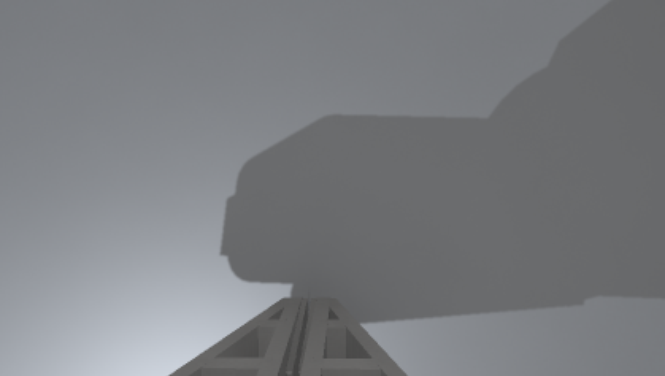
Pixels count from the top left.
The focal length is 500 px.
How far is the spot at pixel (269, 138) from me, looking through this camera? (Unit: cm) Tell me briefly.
13.3 centimetres or so.
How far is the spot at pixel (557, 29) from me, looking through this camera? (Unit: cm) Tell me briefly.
12.8 centimetres or so.
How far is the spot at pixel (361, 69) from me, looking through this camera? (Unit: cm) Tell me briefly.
13.2 centimetres or so.
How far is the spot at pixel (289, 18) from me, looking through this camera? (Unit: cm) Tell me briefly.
13.4 centimetres or so.
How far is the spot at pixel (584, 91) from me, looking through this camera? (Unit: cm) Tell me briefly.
12.6 centimetres or so.
